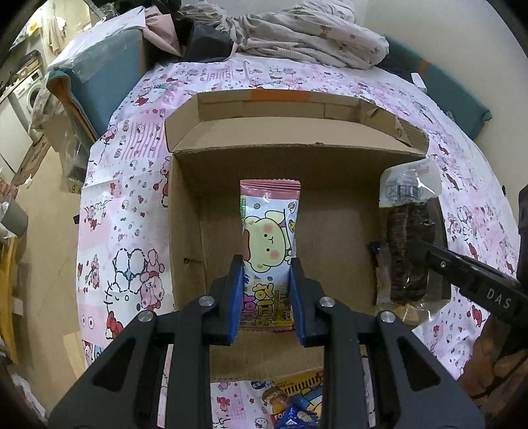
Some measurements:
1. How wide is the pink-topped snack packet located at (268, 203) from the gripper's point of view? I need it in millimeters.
I'd say 29 millimeters.
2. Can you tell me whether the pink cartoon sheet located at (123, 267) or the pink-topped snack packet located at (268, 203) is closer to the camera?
The pink-topped snack packet is in front.
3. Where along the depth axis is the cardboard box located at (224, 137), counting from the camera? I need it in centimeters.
Close to 17.4 centimeters.
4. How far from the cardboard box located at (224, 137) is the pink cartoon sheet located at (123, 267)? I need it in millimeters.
approx 217 millimeters
